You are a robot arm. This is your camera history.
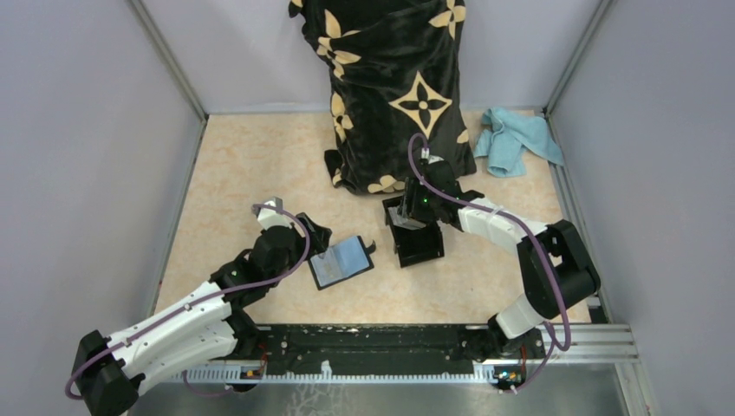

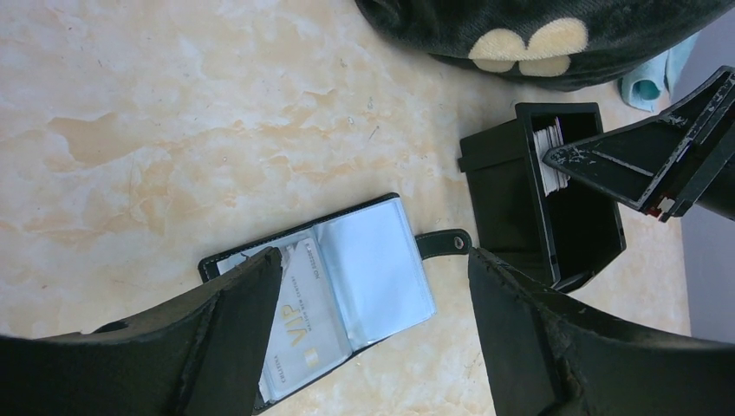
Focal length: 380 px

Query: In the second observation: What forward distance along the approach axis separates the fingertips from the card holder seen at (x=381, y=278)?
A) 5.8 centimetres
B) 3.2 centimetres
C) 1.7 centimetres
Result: A
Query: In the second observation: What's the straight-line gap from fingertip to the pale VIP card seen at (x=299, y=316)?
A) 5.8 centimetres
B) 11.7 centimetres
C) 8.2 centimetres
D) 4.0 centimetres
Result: B
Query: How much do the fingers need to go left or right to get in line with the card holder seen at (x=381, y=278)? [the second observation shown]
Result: 0.6 centimetres to the right
